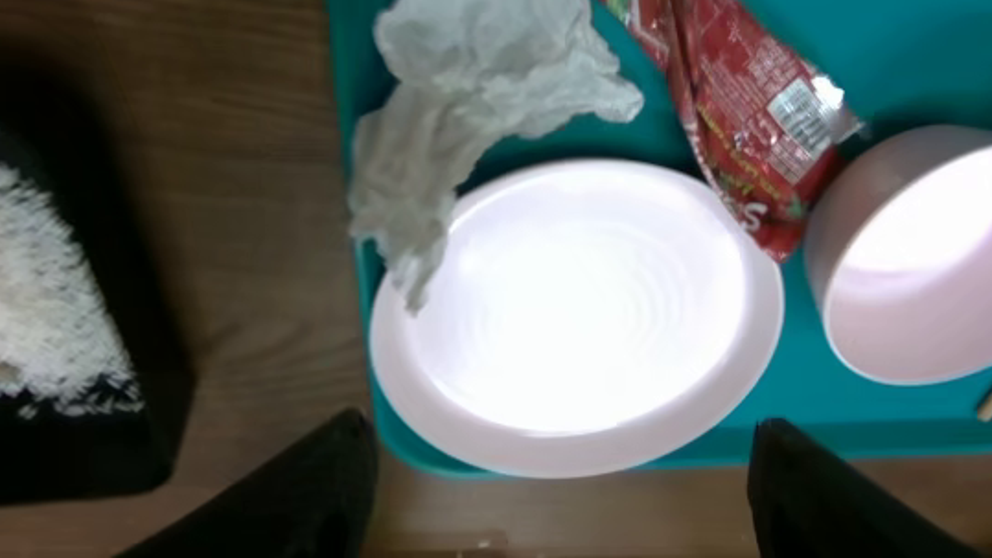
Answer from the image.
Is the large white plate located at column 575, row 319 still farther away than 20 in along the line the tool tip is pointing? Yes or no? no
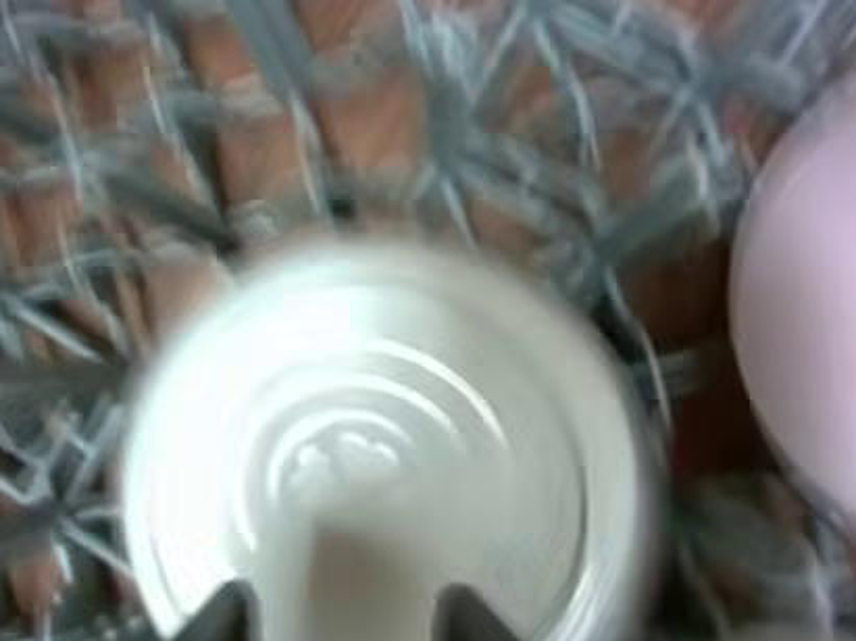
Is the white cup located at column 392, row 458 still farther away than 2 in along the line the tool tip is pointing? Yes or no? no
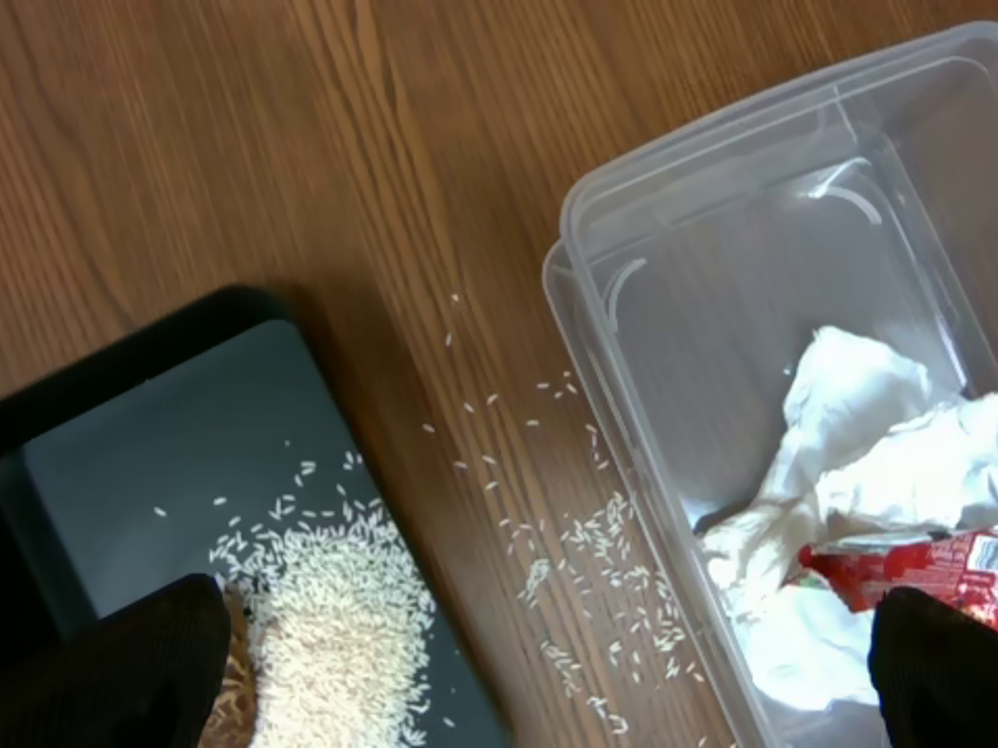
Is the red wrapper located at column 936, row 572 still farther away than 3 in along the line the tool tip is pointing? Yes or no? yes
